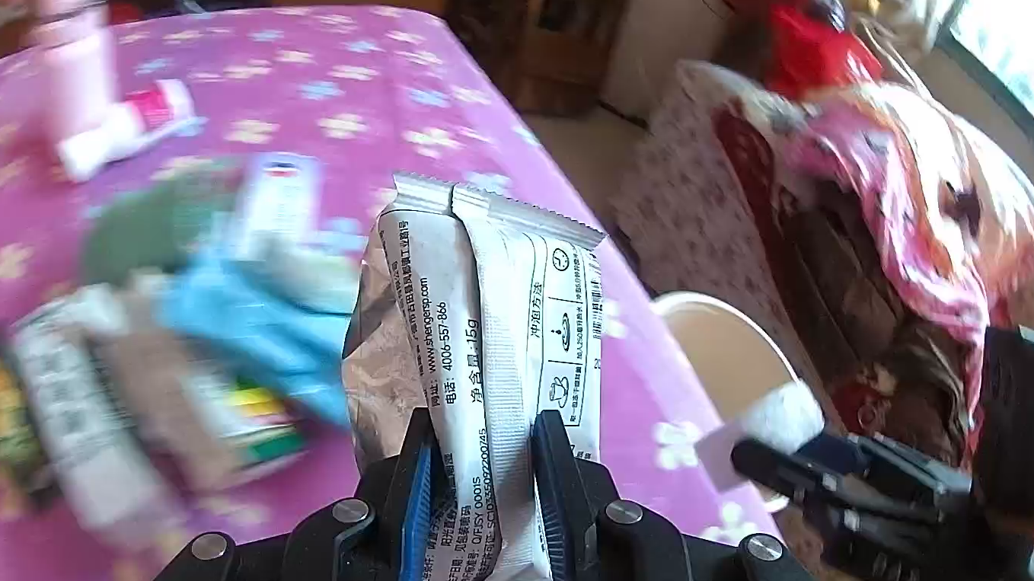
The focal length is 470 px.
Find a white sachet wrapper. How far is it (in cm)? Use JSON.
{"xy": [476, 321], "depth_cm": 11.3}
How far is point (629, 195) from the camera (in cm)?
106.0
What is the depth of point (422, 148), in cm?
39.1
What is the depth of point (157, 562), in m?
0.152
